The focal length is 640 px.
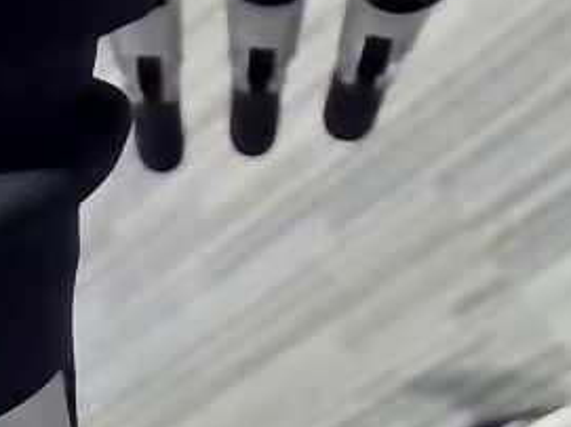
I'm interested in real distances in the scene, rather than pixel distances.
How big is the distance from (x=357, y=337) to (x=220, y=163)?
22.9cm

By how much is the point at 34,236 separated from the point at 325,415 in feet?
1.74

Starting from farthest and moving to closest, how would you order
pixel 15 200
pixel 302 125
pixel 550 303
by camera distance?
pixel 302 125 > pixel 550 303 > pixel 15 200

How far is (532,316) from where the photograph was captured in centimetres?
52.5

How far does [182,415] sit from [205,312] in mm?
102

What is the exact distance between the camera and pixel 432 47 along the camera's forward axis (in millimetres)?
618

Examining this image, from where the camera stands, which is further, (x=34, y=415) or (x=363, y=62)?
(x=363, y=62)

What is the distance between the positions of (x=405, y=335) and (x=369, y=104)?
1.361 ft

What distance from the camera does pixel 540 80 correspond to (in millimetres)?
577

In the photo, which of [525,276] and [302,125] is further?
[302,125]

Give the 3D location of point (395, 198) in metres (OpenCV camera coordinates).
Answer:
(0.101, -0.013, 0.589)

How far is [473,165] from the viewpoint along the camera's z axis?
57.5cm

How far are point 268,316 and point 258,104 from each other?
0.45m

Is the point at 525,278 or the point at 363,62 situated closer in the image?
the point at 363,62

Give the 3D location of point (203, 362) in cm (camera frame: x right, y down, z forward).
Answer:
(-7.9, 14.5, 60.6)

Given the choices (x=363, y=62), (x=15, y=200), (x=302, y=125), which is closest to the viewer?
(x=15, y=200)

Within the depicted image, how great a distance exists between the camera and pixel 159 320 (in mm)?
633

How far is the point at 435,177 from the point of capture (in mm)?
582

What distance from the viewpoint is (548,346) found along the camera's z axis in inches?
20.32

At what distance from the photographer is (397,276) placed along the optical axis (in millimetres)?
568

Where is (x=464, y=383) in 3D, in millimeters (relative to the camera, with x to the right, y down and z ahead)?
(150, 142, 527)

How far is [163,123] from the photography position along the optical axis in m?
0.15

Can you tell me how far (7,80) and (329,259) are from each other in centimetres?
54.7
